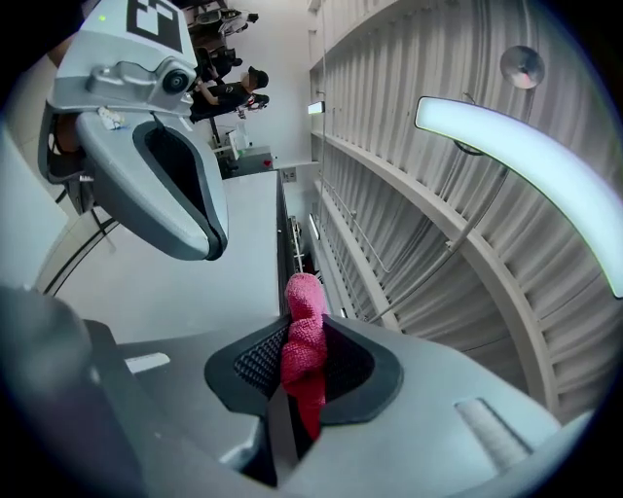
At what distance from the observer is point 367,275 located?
209.0 cm

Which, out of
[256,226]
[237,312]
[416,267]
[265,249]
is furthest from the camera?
[416,267]

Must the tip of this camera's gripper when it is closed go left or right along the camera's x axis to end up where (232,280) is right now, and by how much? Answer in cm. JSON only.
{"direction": "left", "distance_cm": 11.2}

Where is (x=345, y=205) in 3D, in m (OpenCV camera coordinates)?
(0.689, -0.776, 2.743)

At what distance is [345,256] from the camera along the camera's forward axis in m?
3.150

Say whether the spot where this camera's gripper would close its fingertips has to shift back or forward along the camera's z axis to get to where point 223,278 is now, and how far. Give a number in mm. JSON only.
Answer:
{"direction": "forward", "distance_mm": 104}

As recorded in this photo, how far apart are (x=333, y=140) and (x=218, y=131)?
2.841 metres

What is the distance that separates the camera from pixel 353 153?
68.09 inches

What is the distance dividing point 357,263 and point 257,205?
6.832ft

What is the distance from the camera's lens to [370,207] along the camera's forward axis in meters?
1.930

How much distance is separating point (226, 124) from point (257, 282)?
4.299 metres

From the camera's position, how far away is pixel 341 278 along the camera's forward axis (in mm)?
3470

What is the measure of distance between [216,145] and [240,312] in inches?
172.95

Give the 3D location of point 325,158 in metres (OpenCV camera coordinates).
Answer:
(0.387, -2.104, 3.203)

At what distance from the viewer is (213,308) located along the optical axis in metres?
0.170

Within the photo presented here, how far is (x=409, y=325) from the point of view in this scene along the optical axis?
1.381 m

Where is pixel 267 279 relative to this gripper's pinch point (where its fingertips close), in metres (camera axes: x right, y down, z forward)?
(-0.055, -0.003, 0.102)

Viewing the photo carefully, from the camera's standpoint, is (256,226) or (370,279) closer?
(256,226)

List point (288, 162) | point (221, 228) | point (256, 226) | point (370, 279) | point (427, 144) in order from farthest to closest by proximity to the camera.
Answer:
point (288, 162) > point (370, 279) > point (427, 144) > point (256, 226) > point (221, 228)

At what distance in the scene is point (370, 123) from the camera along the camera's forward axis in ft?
4.708

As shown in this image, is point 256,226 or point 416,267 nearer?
point 256,226

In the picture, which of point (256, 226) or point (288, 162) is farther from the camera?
point (288, 162)

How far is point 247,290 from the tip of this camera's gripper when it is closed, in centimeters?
12.0

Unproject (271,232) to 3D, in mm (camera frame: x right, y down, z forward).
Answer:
(-81, -27, 302)

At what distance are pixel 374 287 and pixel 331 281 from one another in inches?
64.53

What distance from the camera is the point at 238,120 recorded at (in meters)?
2.656

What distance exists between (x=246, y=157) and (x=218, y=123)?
131.4cm
